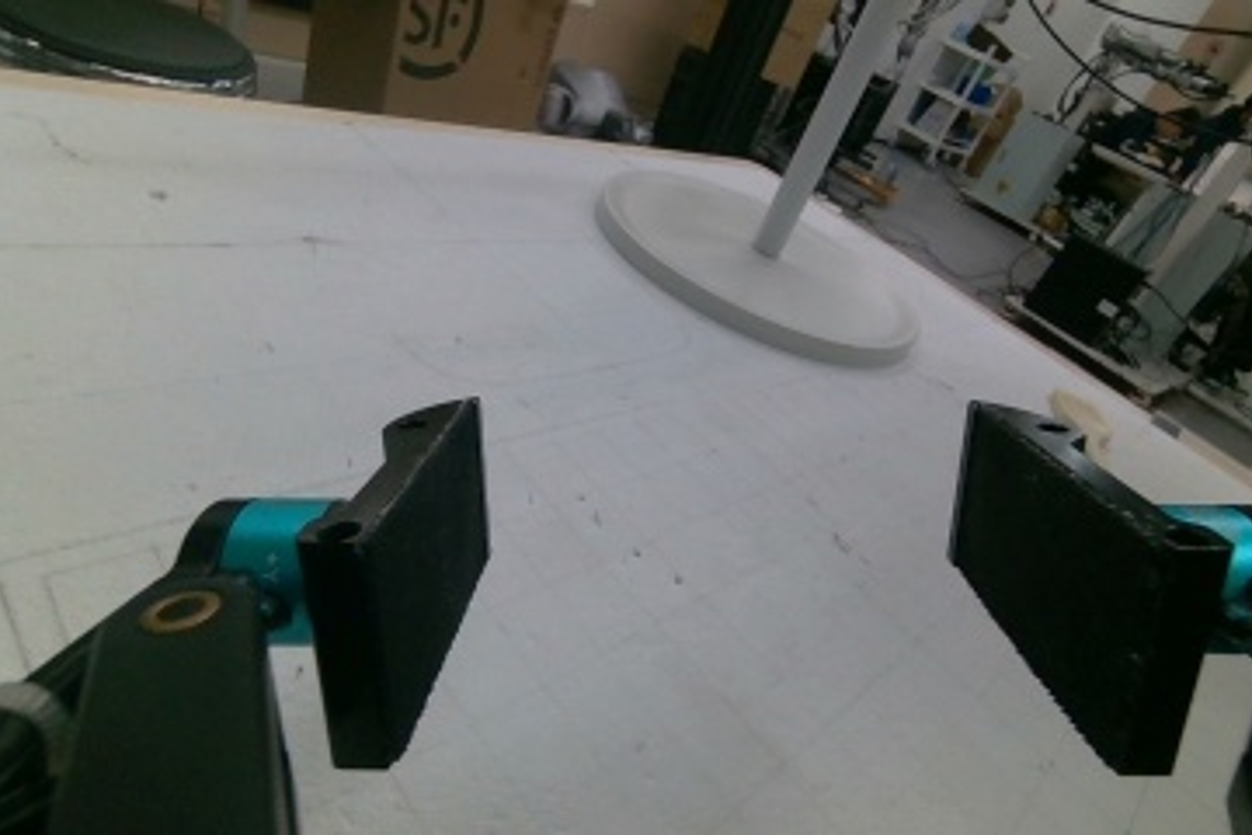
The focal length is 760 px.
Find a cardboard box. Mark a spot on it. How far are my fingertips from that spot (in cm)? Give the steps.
Where the fingertips would meet: at (715, 466), depth ≈ 11.4 cm
Cardboard box: at (426, 60), depth ≈ 165.7 cm
Forward = object depth − fingertip depth = 165.7 − 11.4 = 154.3 cm
Right of the fingertips ≈ -50.6 cm
Down from the fingertips ≈ -79.2 cm
Straight-line distance = √(forward² + right² + down²) = √(154.3² + (-50.6)² + (-79.2)²) = 180.7 cm
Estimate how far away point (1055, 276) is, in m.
2.85
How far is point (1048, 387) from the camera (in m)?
0.49
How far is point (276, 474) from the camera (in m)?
0.20
